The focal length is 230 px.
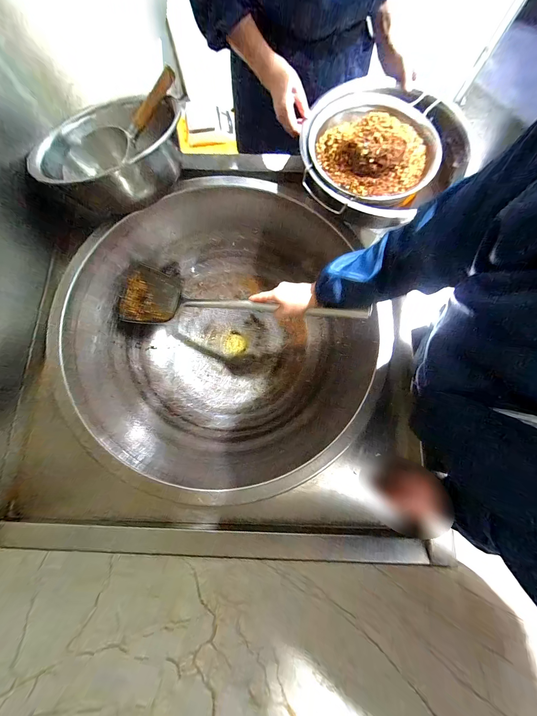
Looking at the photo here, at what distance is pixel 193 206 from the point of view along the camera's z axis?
65.1 centimetres

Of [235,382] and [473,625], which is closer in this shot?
[473,625]

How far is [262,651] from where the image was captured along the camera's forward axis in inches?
11.54

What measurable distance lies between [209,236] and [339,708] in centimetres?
91.1

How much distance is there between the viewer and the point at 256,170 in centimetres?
69.1

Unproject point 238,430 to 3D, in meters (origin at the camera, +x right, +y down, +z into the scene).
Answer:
(-0.083, 0.198, 0.637)

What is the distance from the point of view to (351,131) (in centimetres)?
49.1

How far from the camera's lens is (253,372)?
2.479 ft

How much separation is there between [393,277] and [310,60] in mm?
623

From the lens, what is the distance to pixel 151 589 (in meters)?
0.37

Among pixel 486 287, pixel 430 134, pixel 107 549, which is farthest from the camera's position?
pixel 430 134

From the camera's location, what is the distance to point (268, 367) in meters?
0.75

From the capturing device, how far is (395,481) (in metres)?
0.51

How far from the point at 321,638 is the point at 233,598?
13.7 cm

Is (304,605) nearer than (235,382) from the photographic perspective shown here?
Yes

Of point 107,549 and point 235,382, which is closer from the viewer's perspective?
point 107,549

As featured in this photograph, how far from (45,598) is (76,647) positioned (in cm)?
12.3

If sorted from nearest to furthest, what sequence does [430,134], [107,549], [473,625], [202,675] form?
[202,675], [473,625], [107,549], [430,134]

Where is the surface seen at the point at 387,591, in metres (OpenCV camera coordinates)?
(0.205, 0.404, 0.402)

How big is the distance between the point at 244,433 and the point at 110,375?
37.9 centimetres

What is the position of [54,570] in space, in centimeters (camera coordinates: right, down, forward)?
(-37.8, 37.5, 41.1)

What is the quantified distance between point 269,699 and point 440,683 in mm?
198

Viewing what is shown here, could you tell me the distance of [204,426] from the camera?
25.19 inches
